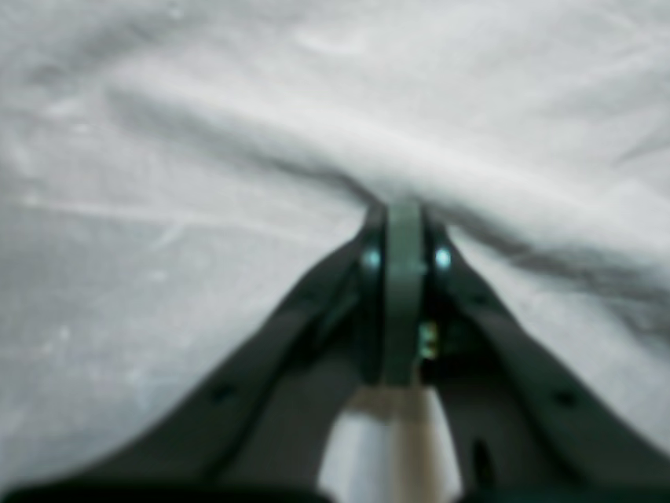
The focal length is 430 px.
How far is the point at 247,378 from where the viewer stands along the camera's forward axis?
70 mm

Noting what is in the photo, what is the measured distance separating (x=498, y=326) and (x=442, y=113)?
0.265 feet

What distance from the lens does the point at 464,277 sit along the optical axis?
0.299 feet

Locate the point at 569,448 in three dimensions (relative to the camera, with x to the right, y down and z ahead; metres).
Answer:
(0.031, 0.026, 0.052)

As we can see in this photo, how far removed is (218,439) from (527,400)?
44mm

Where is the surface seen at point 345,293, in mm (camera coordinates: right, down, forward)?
(3, 9, 91)

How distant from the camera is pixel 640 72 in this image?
13.7 cm

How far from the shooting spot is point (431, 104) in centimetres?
13.3

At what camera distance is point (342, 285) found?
0.303 feet

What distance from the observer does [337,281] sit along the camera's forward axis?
0.302 feet

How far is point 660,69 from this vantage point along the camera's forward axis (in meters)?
0.14

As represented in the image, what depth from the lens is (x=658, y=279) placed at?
12.1 cm

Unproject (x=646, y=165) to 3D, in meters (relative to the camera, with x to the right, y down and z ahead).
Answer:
(0.109, -0.030, 0.136)

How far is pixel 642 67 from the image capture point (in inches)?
5.41
